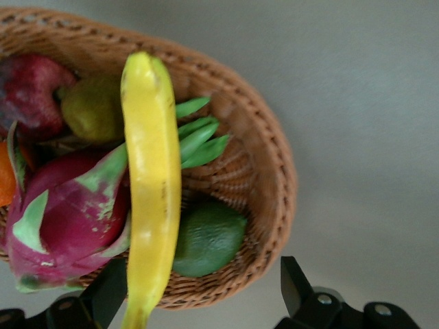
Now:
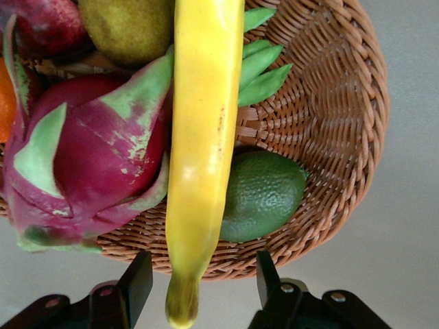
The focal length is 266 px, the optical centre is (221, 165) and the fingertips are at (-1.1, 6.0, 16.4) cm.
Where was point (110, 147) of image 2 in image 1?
[83, 213]
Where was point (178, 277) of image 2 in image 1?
[130, 310]
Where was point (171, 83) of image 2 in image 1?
[127, 163]
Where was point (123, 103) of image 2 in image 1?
[91, 181]
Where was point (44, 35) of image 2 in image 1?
[37, 131]
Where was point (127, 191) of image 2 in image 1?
[98, 244]
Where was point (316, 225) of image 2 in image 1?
[254, 262]
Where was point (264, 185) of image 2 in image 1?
[206, 233]
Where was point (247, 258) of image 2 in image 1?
[203, 290]
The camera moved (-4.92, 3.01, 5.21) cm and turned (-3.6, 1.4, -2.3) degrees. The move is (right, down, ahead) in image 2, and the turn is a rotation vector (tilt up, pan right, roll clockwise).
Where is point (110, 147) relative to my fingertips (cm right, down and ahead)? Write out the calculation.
Match in image 1: (83, 213)
Lens distortion: small
Corrected for the turn = (83, 213) rotated by (3.6, -1.4, 2.3) degrees = (74, 191)
Shift in y = 191 - 147 = 44 px
Pixels from centre = 191 - 165 = 26 px
Depth = (focal length × move down - pixels from centre × move ahead) / shift = (266 × 3.01 - 26 × 5.21) / 44 = (800.66 - 135.46) / 44 = 665.2 / 44 = 15.1 cm
Right of the camera = (x - centre x) × depth / focal length = (110 - 221) × 15.1 / 266 = -6.3 cm
Down from the camera = (y - centre y) × depth / focal length = (147 - 165) × 15.1 / 266 = -1.0 cm
From the fingertips = (right, down, depth) - fingertips = (-6.3, -1.0, 15.1) - (-1.1, 6.0, 16.4) = (-5.2, -7.0, -1.3) cm
Between the fingers? no
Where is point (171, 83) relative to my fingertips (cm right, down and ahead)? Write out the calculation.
Match in image 1: (127, 163)
Lens distortion: small
Corrected for the turn = (127, 163) rotated by (3.6, -1.4, 2.3) degrees = (120, 142)
Shift in y = 142 - 83 = 59 px
Pixels from centre = 142 - 165 = -23 px
Depth = (focal length × move down - pixels from centre × move ahead) / shift = (266 × 3.01 - (-23) × 5.21) / 59 = (800.66 - (-119.83)) / 59 = 920.49 / 59 = 15.6 cm
Right of the camera = (x - centre x) × depth / focal length = (171 - 221) × 15.6 / 266 = -2.9 cm
Down from the camera = (y - centre y) × depth / focal length = (83 - 165) × 15.6 / 266 = -4.8 cm
From the fingertips = (right, down, depth) - fingertips = (-2.9, -4.8, 15.6) - (-1.1, 6.0, 16.4) = (-1.8, -10.8, -0.8) cm
Between the fingers? no
